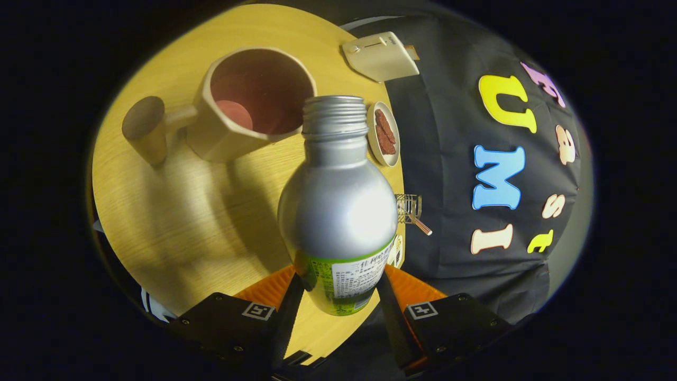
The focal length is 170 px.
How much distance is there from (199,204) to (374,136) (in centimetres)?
39.2

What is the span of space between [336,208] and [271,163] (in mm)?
186

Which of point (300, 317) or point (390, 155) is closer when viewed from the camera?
point (300, 317)

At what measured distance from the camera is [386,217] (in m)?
0.081

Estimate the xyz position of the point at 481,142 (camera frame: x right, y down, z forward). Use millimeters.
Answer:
(642, -292, 570)

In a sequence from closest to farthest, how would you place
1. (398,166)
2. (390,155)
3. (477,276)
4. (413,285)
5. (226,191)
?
(413,285) → (226,191) → (390,155) → (398,166) → (477,276)

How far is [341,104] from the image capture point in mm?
64

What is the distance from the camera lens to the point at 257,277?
0.194m

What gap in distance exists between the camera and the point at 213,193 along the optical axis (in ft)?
0.521

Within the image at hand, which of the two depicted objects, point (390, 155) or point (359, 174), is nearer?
point (359, 174)

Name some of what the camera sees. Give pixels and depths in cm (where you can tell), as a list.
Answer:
- cream boxy gadget (380,56)
- bottle (339,211): 7.1 cm
- wooden handle (145,130)
- small dish (384,135): 46.3 cm
- round wooden table (175,223)
- little wire rack (408,208)

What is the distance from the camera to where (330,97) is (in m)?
0.063

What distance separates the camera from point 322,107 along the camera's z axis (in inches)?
2.54

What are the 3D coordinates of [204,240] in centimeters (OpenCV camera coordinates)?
(-15.8, 5.6, 14.6)

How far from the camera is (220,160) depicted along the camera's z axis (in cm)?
15.0

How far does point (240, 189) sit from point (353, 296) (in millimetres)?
180

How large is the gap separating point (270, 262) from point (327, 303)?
0.442 ft

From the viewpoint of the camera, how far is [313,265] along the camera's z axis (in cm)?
8.3
